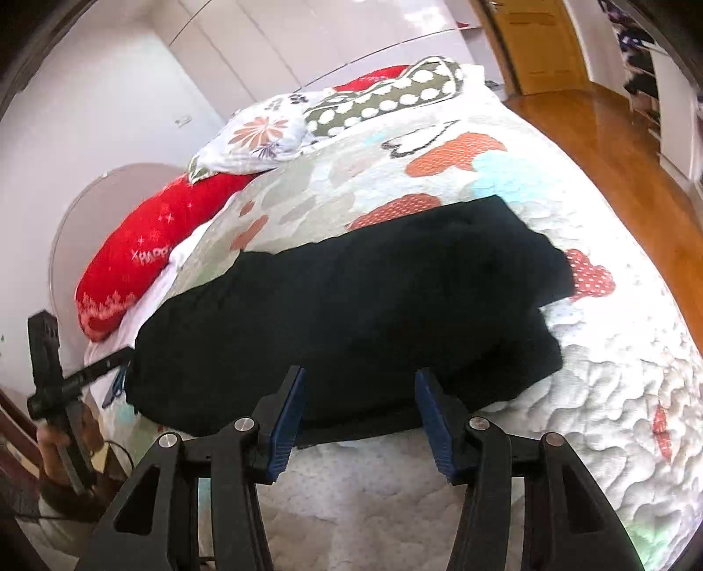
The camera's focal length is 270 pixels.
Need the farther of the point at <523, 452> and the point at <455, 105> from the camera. the point at <455, 105>
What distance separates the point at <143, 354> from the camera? roughly 30.1 centimetres
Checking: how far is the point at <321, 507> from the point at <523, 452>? roughly 11.0 centimetres
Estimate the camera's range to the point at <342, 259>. roughly 21.0 centimetres
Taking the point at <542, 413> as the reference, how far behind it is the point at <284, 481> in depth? roughly 3.5 centimetres
